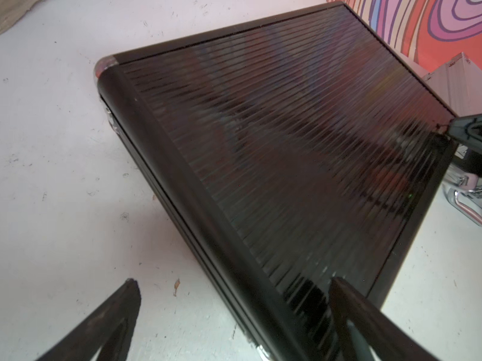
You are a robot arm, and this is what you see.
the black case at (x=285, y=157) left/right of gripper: right
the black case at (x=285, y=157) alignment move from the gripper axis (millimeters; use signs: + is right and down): [34, -41]
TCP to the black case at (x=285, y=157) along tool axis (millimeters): 58
